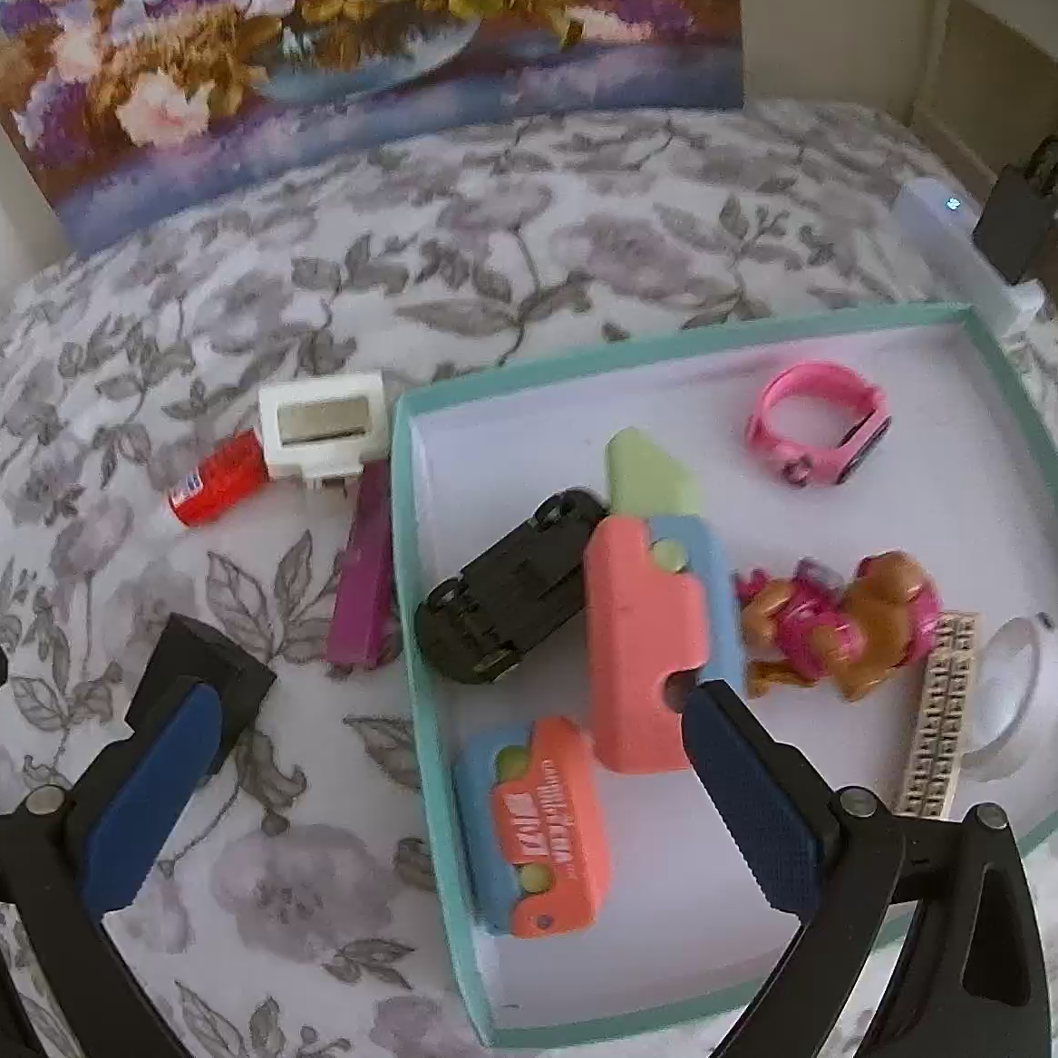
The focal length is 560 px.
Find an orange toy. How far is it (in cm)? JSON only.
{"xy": [537, 823], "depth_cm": 14.4}
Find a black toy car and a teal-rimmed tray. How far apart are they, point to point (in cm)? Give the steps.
Black toy car: pixel (509, 587), depth ≈ 17.4 cm
Teal-rimmed tray: pixel (414, 569), depth ≈ 18.8 cm
Difference across the image ≈ 3.1 cm
Depth difference = 18.8 − 17.4 = 1.4 cm
Distance = √(difference across the image² + depth difference²) = √(3.1² + 1.4²) = 3.4 cm
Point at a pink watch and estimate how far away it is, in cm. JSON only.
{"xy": [818, 433], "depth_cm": 19.1}
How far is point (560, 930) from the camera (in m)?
0.13
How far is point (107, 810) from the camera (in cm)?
6.3
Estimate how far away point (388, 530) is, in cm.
21.3
